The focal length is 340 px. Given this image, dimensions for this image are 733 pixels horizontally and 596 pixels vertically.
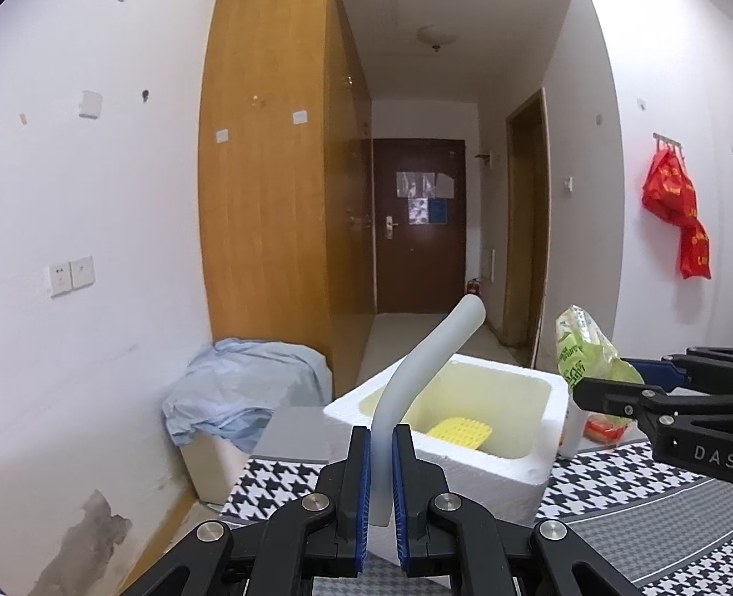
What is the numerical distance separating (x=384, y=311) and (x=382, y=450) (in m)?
3.946

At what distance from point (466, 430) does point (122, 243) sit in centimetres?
113.9

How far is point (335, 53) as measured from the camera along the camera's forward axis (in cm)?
140.5

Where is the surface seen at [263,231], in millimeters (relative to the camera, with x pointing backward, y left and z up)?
(-1396, 438, 292)

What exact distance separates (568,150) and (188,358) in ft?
7.211

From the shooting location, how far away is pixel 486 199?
3403mm

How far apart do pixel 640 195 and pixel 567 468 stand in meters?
1.357

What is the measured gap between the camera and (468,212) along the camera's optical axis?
3713mm

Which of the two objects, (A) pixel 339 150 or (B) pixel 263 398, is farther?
(A) pixel 339 150

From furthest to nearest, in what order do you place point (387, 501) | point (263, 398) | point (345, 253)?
1. point (345, 253)
2. point (263, 398)
3. point (387, 501)

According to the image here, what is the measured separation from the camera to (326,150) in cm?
135.8

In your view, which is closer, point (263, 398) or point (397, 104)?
point (263, 398)

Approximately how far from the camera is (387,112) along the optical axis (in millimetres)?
3565

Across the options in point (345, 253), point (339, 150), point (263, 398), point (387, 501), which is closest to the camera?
point (387, 501)

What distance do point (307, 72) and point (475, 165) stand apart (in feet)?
9.303

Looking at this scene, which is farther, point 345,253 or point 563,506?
point 345,253

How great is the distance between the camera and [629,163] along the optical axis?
3.498ft

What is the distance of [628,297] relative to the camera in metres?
1.186

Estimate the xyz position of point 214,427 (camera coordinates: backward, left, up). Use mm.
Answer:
(-1006, 517, -416)

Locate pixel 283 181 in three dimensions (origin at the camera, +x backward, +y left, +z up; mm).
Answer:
(-1343, 343, 491)

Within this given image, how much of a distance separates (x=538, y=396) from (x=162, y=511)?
1343mm

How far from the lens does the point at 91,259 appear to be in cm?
77.5

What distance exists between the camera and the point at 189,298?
1.340 meters
